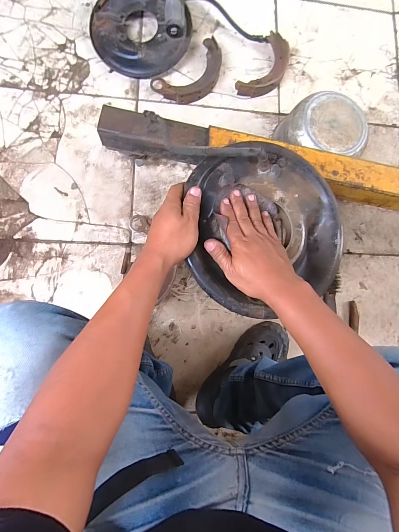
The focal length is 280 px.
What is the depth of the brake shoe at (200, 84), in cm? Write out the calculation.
Opposite edges: (152, 90), (217, 42)
True size across the line of sight ≈ 22.4 cm
Size in pixels = √((217 − 152)² + (90 − 42)²) = 81 px
Distance = focal length × true size / size in pixels = 280 × 22.4 / 81 = 77.4 cm
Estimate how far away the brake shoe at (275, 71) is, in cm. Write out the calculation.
Opposite edges: (280, 34), (239, 96)
True size across the line of sight ≈ 21.4 cm
Size in pixels = √((280 − 239)² + (96 − 34)²) = 74 px
Distance = focal length × true size / size in pixels = 280 × 21.4 / 74 = 81.0 cm
